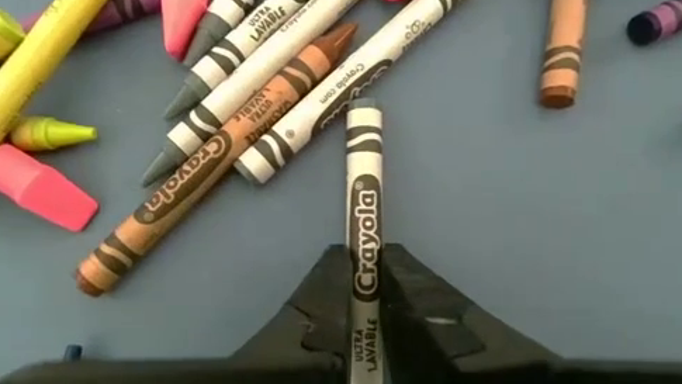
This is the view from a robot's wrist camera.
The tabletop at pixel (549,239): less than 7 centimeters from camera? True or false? False.
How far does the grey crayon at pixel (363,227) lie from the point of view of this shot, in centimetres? About 10.6 centimeters.
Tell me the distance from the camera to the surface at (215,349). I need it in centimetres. About 10.5 centimeters.
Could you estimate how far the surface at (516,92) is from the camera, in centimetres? About 12.1 centimeters.
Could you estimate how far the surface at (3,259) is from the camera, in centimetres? About 10.6 centimeters.
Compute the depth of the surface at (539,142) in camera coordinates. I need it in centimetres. About 11.9 centimeters.
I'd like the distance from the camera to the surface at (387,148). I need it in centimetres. About 11.7 centimeters.
